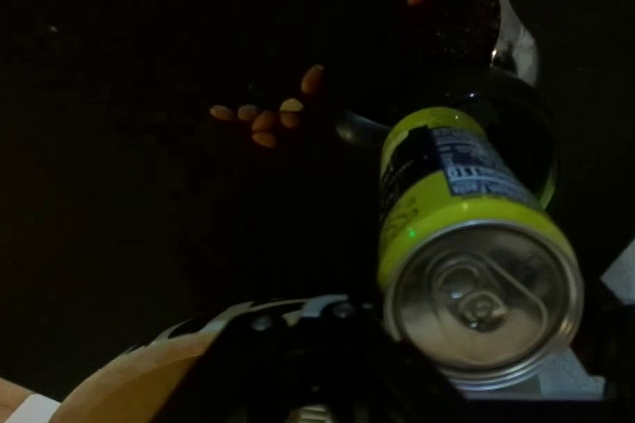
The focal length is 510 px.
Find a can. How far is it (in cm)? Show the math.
Location: (481, 286)
Edge pixels: (384, 310), (532, 196)
Apparent span = sqrt((532 - 384)**2 + (310 - 196)**2) = 187 px
Physical span ~ 5.3 cm
Depth = focal length * physical span / apparent span = 510 * 5.3 / 187 = 14.5 cm
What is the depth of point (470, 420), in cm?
7.9
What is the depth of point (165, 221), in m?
0.405
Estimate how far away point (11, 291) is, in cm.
43.3
